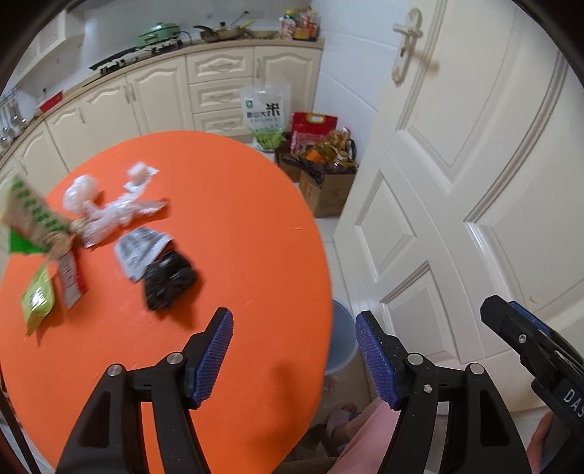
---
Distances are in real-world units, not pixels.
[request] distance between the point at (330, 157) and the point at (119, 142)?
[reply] 1.490 meters.
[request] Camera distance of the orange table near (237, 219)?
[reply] 0.244 meters.
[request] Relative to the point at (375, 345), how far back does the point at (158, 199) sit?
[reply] 0.163 meters.
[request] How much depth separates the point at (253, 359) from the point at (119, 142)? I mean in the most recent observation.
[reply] 0.976 meters.
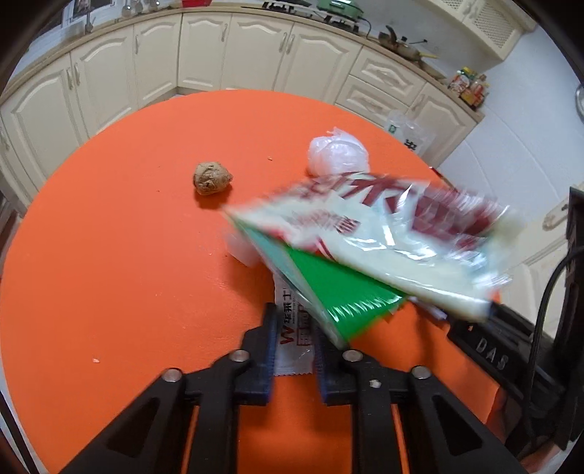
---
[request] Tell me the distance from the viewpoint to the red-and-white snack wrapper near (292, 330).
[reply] 0.127 meters.
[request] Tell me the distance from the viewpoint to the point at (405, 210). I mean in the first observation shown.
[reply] 0.542 meters.
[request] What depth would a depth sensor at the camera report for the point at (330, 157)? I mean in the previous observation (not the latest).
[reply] 1.002 meters.
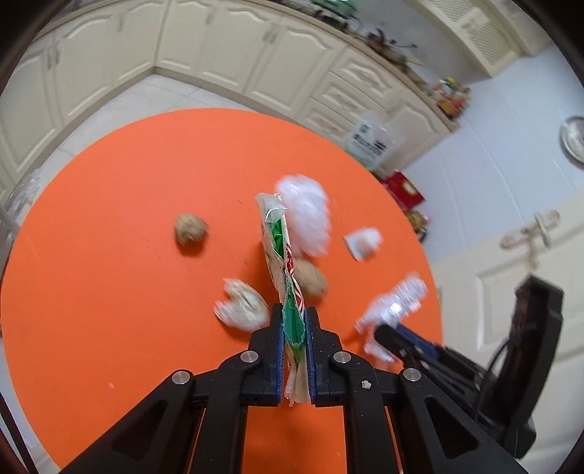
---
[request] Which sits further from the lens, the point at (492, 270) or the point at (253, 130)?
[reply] The point at (492, 270).
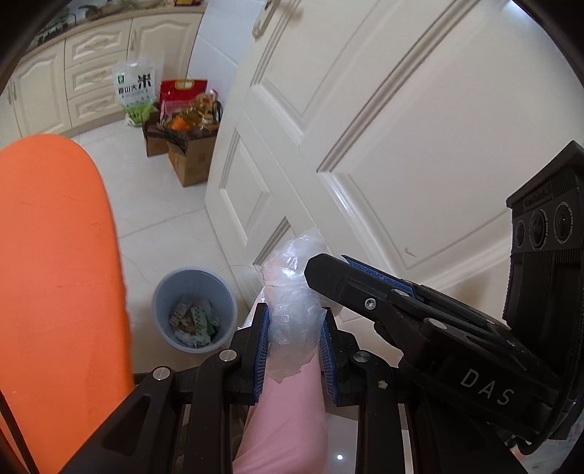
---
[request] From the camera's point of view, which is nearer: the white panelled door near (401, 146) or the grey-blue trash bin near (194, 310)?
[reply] The white panelled door.
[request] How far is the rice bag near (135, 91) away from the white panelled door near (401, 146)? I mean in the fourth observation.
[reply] 1.417 meters.
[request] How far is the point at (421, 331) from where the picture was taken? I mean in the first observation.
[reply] 0.509 meters.
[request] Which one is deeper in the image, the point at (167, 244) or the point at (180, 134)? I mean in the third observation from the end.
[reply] The point at (180, 134).
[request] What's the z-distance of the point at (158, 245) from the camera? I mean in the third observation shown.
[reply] 0.199 meters.
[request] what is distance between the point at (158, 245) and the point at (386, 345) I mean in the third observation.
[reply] 0.239 meters.
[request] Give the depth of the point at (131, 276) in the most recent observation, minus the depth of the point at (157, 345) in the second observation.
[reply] 0.640 meters.
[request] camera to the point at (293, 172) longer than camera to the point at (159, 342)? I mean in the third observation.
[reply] Yes.
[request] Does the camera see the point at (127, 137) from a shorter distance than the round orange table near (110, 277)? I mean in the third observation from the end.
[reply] No.
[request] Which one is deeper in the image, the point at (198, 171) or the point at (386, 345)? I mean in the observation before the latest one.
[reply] The point at (198, 171).
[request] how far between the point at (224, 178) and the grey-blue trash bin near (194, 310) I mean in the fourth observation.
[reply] 0.512 meters.
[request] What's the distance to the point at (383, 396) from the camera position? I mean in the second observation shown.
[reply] 0.059 meters.
